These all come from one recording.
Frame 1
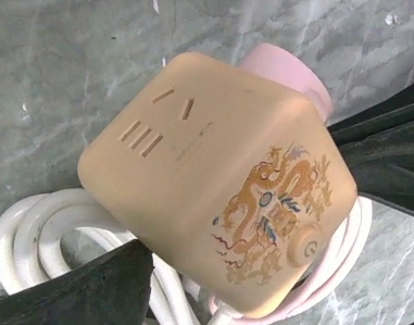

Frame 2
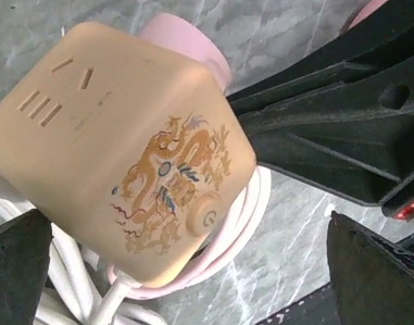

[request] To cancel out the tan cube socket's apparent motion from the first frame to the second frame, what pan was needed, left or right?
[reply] left
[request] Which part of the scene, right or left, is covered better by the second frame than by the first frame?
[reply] right
